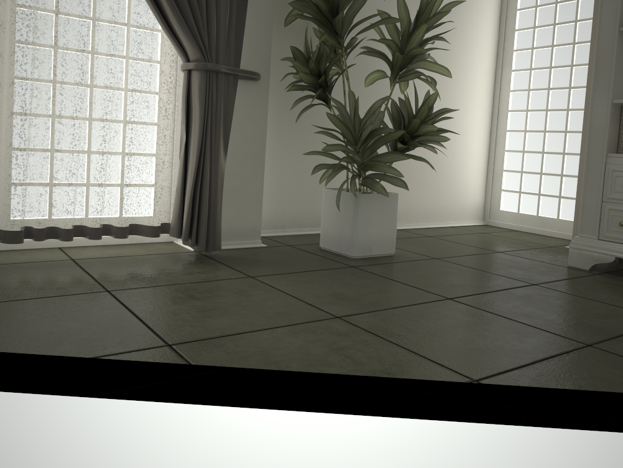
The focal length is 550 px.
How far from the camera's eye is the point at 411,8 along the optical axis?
3.97 metres

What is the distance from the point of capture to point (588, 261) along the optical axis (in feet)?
10.1

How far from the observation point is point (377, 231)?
306 cm

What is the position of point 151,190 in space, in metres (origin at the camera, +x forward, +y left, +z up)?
(2.67, 0.78, 0.21)

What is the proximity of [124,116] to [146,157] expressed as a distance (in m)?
0.23

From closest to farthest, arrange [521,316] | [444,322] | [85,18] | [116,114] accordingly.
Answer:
[444,322] < [521,316] < [85,18] < [116,114]

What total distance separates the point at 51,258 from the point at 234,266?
837mm

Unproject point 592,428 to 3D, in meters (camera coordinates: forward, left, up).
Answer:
(1.50, -0.74, -0.51)

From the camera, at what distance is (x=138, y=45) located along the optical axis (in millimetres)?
2499

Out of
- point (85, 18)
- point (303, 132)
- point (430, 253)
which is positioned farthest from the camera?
point (303, 132)

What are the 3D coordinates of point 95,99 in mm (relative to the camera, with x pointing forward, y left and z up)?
(2501, 1004, 623)

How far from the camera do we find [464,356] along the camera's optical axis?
5.47 feet

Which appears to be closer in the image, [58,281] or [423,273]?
[58,281]

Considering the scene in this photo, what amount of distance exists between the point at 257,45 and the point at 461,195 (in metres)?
2.40

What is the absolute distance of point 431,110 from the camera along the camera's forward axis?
3.16 meters

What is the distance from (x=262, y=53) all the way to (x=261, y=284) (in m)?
1.39

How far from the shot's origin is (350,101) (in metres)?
2.83

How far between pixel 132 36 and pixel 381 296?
5.38 feet

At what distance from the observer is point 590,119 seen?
3.04m

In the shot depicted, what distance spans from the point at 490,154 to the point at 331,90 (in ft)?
7.39

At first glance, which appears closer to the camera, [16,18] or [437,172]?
[16,18]

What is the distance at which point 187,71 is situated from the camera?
2.51 metres

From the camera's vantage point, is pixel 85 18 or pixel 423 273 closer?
pixel 85 18
